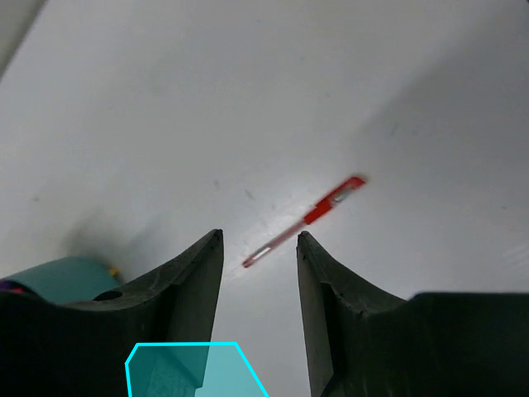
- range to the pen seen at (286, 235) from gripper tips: 7.0 in.
